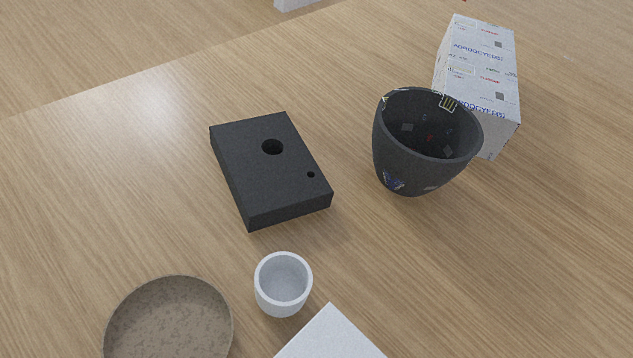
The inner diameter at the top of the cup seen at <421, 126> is 7.2cm.
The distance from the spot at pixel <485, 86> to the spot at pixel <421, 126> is 7.1cm.
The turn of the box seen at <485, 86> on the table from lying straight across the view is 74 degrees.
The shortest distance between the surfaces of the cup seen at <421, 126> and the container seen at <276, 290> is 9.3cm.
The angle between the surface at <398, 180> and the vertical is 16 degrees.
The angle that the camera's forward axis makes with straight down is 40 degrees.
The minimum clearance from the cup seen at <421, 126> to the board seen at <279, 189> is 4.1cm.
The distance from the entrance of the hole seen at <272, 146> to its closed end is 1.6cm.
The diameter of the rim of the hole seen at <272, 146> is 1.7cm.
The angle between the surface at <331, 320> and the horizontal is 0 degrees.
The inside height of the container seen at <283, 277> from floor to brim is 1.9cm.
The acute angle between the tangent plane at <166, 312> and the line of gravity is 90 degrees.
